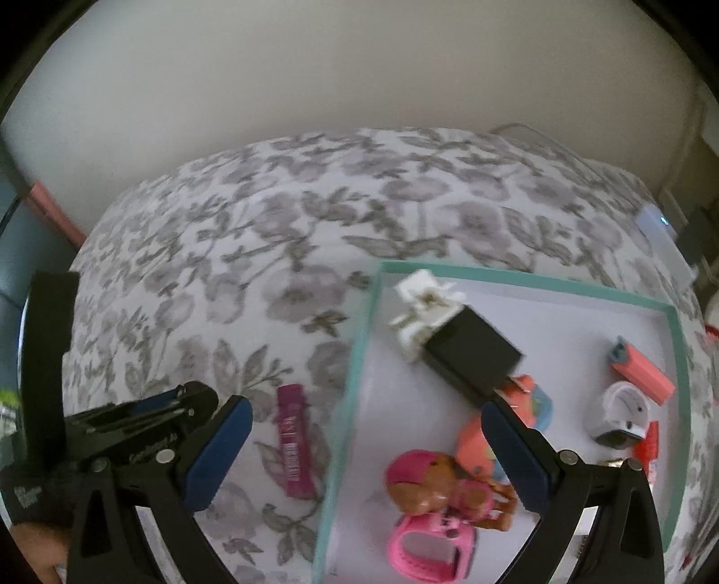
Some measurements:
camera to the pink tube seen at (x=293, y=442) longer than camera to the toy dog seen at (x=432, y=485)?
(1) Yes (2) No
1
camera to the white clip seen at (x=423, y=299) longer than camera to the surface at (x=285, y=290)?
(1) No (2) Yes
1
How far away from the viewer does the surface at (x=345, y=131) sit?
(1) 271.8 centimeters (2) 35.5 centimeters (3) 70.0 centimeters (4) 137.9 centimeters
2
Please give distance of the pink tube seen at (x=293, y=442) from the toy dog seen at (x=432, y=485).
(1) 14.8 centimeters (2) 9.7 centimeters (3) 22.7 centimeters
2
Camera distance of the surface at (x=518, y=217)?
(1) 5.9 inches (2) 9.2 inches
2
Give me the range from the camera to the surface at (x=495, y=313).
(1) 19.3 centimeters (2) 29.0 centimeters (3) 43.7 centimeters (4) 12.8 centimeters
1
